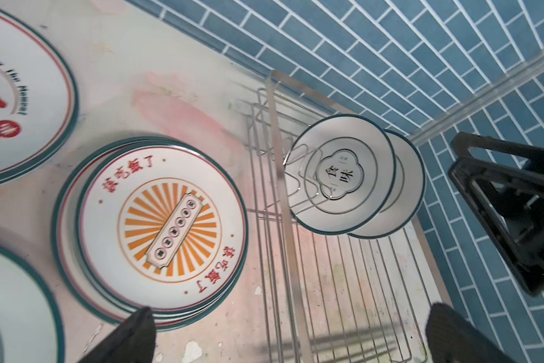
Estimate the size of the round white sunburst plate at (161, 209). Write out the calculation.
Actual span ~ 17.4 cm
Edge pixels: (161, 142), (161, 311)
Apparent span = 311 - 142 = 169 px
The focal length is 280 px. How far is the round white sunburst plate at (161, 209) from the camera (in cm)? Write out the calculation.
Depth = focal length * actual span / apparent span = 280 * 17.4 / 169 = 28.8 cm
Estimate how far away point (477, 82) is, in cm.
74.4
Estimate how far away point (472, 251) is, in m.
0.700
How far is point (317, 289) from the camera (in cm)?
42.0
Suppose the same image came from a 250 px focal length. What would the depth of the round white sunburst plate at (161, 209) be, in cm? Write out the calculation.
Depth = focal length * actual span / apparent span = 250 * 17.4 / 169 = 25.7 cm
